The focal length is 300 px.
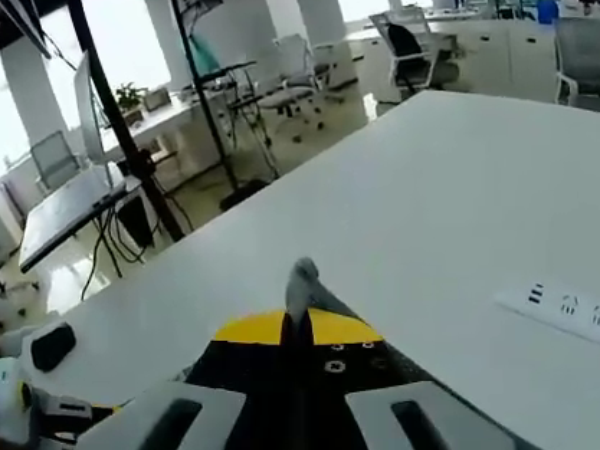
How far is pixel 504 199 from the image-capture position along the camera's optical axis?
361 mm

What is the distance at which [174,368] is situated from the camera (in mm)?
299

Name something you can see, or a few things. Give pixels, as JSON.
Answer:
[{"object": "white power strip", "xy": [594, 319]}]

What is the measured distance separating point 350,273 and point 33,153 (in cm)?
365.5

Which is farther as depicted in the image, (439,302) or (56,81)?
(56,81)

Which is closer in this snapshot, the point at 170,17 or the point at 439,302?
the point at 439,302

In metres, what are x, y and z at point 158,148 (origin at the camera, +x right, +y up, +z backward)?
(-1.782, 0.918, -3.474)

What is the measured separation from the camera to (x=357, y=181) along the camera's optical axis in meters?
0.510

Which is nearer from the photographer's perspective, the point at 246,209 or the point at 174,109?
the point at 246,209

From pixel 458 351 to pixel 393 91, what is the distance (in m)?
3.153

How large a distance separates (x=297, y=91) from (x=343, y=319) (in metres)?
2.947

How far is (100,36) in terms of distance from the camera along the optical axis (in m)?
2.896

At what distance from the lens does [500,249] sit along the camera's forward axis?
30.4 centimetres

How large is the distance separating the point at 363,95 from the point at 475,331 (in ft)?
11.984

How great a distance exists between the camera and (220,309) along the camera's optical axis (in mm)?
361

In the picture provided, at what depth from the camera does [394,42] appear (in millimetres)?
1854

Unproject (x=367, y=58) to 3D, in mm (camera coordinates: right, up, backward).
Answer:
(755, 1780, -2893)

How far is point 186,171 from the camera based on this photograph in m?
2.821
